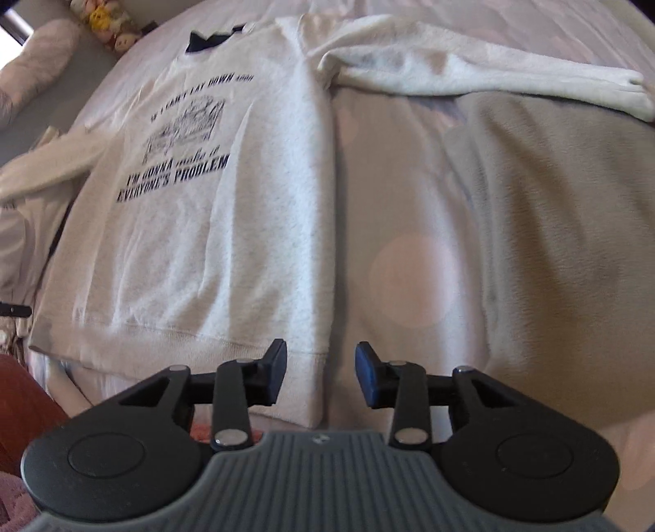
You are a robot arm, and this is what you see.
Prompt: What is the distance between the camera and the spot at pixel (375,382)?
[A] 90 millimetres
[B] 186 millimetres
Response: [A]

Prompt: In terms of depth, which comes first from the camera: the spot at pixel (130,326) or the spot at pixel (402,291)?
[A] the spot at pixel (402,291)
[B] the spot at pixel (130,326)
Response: [A]

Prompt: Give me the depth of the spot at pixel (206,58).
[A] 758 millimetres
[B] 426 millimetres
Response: [B]

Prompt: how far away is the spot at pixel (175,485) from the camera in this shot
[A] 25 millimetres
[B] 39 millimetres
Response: [B]

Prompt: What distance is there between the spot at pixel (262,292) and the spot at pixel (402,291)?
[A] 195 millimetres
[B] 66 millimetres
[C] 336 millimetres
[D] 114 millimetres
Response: [D]

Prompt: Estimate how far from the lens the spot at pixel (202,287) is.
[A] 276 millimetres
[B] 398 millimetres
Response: [A]

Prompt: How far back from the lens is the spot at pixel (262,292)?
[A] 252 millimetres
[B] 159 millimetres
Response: [A]

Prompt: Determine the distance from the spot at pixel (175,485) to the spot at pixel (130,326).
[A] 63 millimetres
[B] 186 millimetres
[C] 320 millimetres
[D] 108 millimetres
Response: [C]

